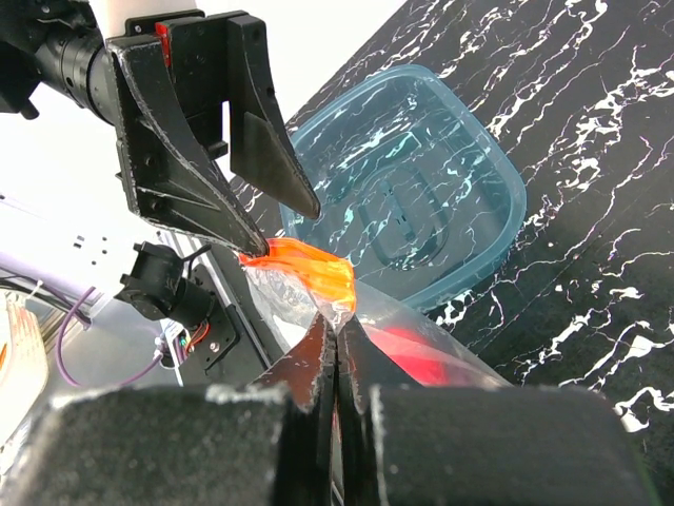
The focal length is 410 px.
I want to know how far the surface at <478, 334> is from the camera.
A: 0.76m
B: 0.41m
B
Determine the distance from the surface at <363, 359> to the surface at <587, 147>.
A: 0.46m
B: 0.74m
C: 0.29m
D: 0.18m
A
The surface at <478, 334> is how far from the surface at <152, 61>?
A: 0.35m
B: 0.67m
A
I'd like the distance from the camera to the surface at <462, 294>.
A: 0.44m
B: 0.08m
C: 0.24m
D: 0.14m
A
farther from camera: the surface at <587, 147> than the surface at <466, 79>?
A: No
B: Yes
A
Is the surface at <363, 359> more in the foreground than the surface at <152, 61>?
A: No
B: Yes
B
